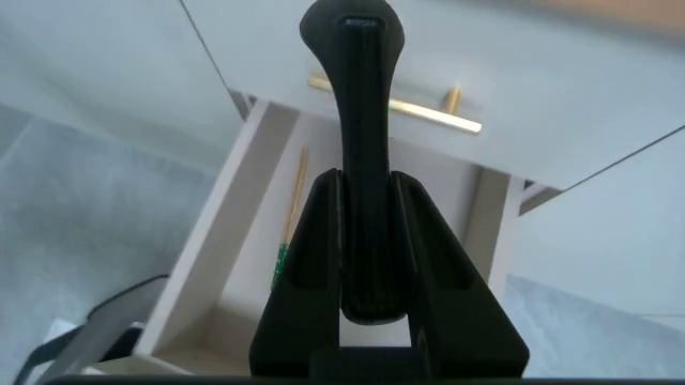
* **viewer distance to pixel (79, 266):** 0.917m.
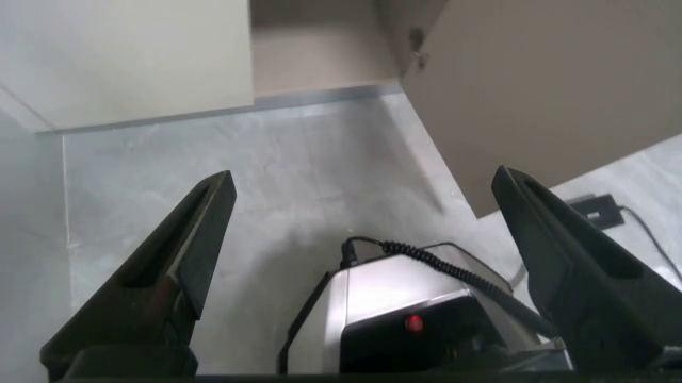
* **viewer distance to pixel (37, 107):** 0.631m.
